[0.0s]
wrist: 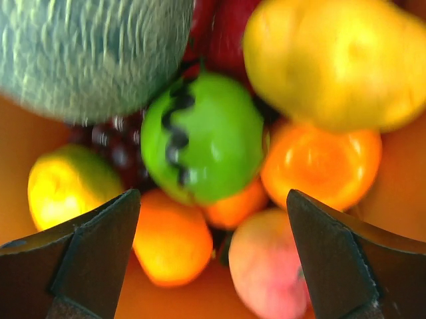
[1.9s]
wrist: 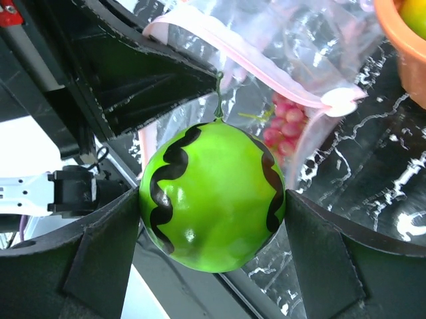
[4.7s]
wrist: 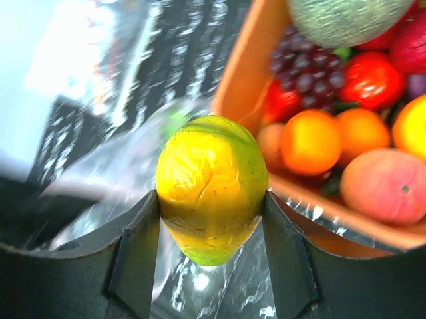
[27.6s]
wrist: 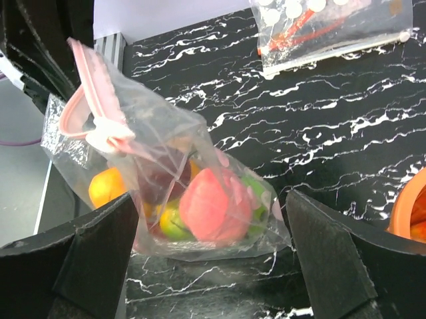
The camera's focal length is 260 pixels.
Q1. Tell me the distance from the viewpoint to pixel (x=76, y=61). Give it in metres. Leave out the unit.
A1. 0.174

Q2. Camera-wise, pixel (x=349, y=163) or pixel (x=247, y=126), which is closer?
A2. pixel (x=349, y=163)

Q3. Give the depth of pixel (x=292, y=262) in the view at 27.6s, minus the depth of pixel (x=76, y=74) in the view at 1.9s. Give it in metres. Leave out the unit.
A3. 0.212

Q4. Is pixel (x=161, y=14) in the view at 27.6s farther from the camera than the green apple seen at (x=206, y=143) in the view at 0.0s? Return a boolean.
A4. True

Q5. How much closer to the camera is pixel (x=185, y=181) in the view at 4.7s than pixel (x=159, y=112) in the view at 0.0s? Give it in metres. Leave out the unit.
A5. 0.025

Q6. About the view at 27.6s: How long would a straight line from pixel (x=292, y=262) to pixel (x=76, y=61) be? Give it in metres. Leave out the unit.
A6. 0.317

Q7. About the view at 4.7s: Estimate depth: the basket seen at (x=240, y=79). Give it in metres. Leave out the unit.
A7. 0.308

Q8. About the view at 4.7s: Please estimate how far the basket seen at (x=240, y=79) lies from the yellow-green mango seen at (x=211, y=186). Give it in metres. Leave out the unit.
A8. 0.219

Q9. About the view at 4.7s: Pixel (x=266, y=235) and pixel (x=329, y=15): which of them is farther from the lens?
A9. pixel (x=329, y=15)

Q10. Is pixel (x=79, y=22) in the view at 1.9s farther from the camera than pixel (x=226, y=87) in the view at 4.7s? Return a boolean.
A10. False

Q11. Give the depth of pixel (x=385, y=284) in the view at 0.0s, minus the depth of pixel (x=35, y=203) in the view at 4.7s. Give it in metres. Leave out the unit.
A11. -0.146

